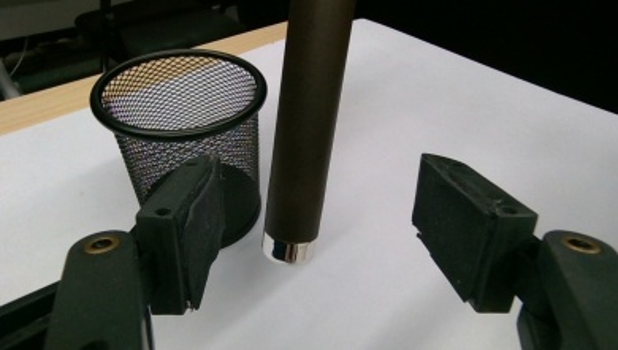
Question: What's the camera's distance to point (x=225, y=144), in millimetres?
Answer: 172 millimetres from the camera.

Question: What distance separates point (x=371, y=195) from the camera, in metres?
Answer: Its depth is about 0.272 metres.

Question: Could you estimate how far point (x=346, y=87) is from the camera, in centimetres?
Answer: Estimated at 39.0 centimetres.

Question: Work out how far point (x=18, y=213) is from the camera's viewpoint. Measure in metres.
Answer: It's roughly 0.230 metres from the lens.

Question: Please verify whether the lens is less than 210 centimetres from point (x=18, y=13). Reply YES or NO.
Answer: YES

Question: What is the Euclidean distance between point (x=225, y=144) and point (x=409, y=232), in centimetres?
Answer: It comes to 14.9 centimetres.

